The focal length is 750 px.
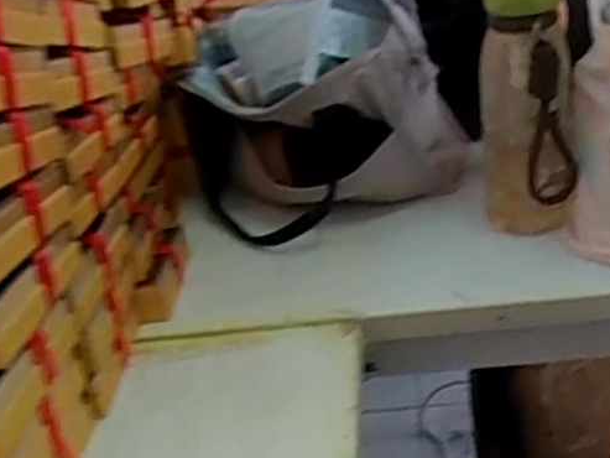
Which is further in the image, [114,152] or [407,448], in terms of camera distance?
[407,448]

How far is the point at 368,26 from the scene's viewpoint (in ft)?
2.462

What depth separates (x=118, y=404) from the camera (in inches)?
20.70

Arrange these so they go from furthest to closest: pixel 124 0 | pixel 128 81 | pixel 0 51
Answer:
pixel 124 0 > pixel 128 81 > pixel 0 51

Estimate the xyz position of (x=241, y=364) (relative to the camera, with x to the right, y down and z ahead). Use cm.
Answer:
(-4.6, 9.8, 55.0)

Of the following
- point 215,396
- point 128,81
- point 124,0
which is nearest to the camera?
point 215,396

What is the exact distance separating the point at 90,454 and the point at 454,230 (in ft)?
1.150

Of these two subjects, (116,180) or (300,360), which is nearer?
(300,360)

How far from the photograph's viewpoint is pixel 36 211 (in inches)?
17.44

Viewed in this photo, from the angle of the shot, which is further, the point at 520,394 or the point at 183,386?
the point at 520,394

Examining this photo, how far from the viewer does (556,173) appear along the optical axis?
2.019ft

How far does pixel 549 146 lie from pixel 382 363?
0.217 m

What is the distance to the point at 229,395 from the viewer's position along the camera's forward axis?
20.47 inches

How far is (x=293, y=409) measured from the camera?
19.59 inches

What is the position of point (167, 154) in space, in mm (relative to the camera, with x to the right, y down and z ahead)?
(-135, -74, 748)

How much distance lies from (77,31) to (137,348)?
24.0cm

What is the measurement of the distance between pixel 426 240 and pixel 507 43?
0.182 m

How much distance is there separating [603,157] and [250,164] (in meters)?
0.335

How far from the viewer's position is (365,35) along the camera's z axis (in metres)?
0.753

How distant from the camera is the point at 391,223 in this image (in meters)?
0.696

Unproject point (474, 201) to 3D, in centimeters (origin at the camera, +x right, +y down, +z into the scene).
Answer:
(15.7, -2.6, 69.1)

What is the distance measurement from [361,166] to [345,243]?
0.072 meters

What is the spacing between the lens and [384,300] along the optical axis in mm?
590
